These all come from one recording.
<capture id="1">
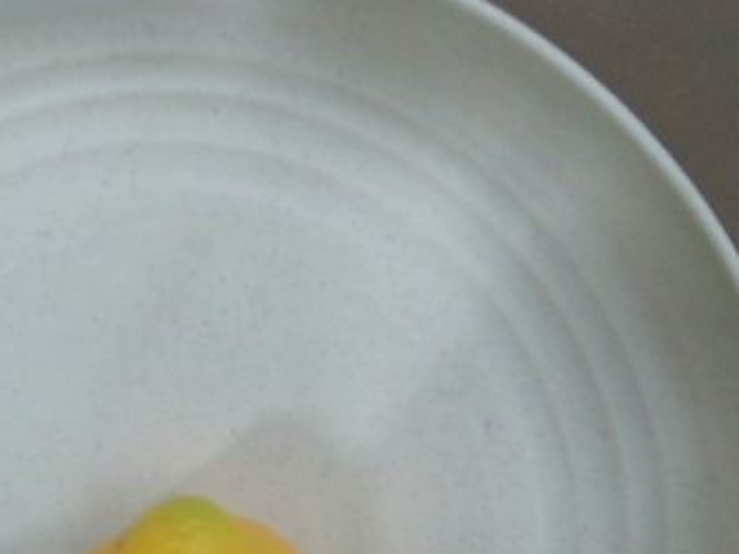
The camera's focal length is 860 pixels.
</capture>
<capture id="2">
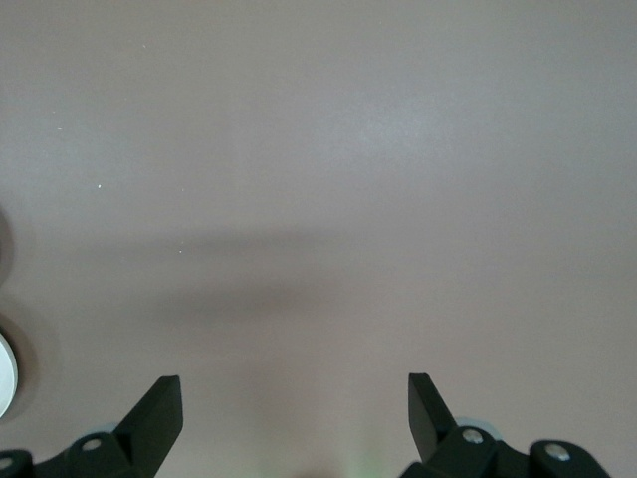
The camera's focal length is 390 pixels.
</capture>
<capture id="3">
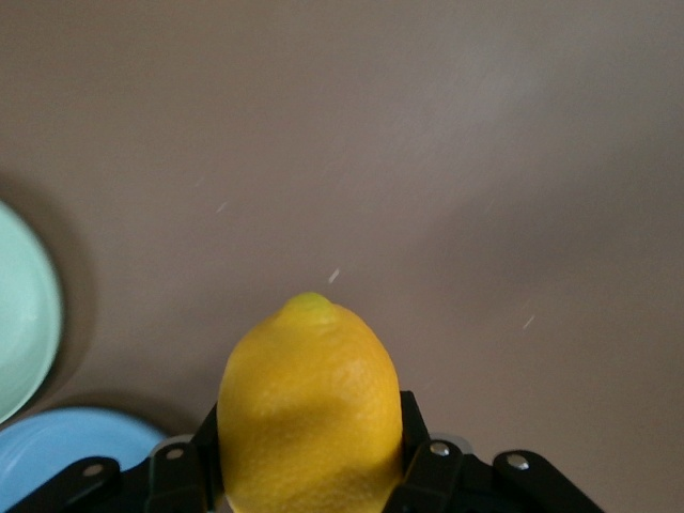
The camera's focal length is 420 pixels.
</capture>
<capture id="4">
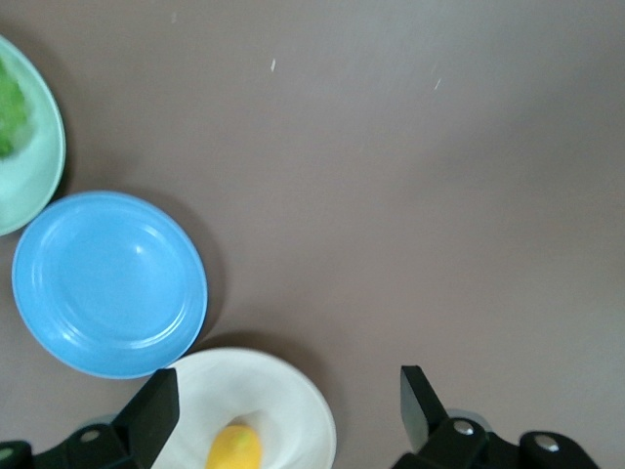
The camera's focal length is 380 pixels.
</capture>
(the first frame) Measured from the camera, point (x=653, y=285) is 15.2 cm away.
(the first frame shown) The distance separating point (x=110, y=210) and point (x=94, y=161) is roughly 0.9 cm.
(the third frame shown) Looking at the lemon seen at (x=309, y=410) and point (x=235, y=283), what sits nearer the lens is the lemon seen at (x=309, y=410).
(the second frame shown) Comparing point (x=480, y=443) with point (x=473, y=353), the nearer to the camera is point (x=480, y=443).
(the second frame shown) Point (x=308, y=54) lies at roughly 55.3 cm from the camera.
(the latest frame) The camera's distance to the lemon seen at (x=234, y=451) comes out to 38.4 cm.
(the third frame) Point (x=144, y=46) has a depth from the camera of 30.8 cm.
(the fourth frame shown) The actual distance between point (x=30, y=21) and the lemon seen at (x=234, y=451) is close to 45.9 cm.
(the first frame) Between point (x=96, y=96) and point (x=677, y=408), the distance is 11.4 cm.
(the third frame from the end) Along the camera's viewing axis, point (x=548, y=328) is 61.7 cm out.
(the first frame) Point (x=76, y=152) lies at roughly 15.0 cm from the camera.
